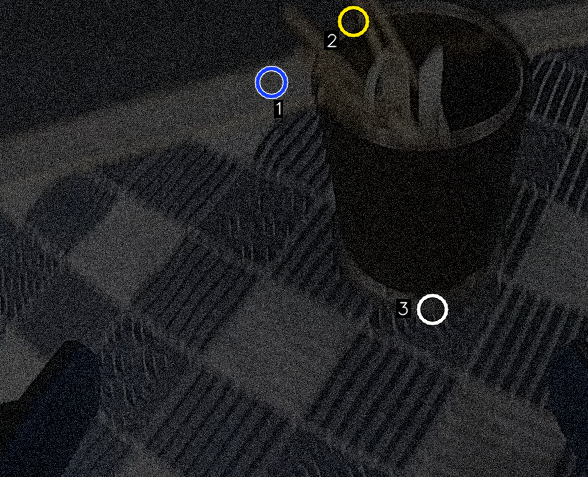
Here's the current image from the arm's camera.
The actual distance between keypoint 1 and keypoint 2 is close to 219 mm.
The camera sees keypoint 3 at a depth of 353 mm.
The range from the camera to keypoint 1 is 486 mm.
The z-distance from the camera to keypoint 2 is 275 mm.
